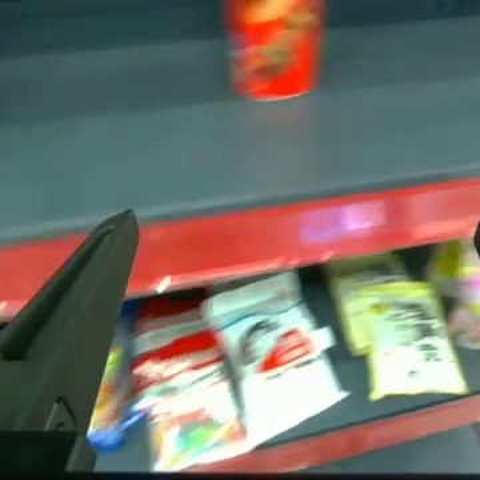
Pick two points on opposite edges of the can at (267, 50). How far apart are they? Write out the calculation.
Actual size ≈ 7.2 cm
Edge pixels: (234, 50), (319, 50)
Size in the image = 319 − 234 = 85 px
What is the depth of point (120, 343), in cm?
64.6
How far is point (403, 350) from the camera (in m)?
0.648
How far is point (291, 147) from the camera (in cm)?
32.2
